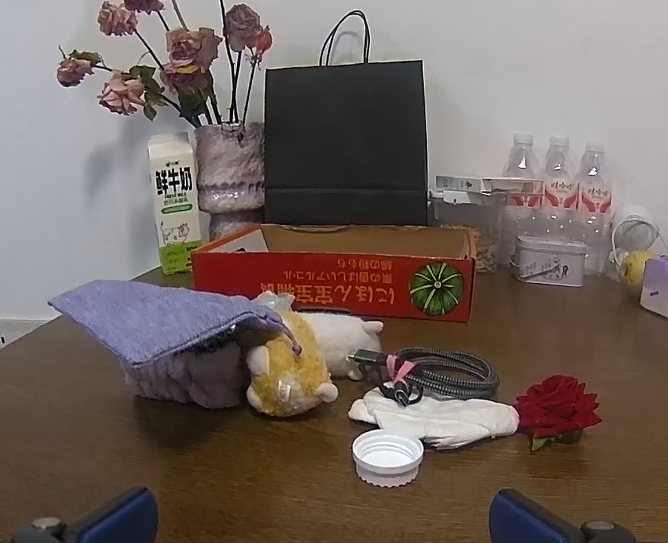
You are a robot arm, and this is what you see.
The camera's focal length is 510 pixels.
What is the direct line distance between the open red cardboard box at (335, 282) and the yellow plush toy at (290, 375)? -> 24.5 centimetres.
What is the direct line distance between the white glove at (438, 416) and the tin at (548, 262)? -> 47.3 centimetres.
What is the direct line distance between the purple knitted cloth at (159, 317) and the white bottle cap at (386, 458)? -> 15.3 centimetres.
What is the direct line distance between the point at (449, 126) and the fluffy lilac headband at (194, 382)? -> 65.2 centimetres.
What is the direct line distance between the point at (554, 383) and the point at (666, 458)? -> 9.8 centimetres.
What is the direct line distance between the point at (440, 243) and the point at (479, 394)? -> 42.0 centimetres.
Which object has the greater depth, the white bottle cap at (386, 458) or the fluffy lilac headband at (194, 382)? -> The fluffy lilac headband.
